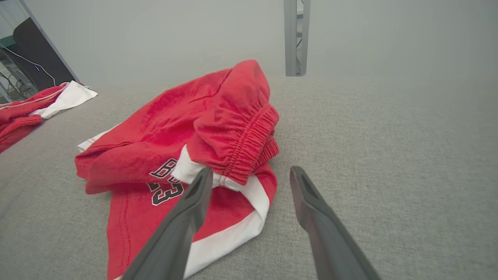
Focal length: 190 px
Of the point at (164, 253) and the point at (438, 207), the point at (438, 207) is lower.
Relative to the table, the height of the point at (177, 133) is four centimetres.
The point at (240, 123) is eight centimetres above the table.
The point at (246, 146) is seven centimetres above the table.
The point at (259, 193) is three centimetres above the table.
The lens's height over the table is fifteen centimetres.
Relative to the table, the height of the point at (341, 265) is eight centimetres.
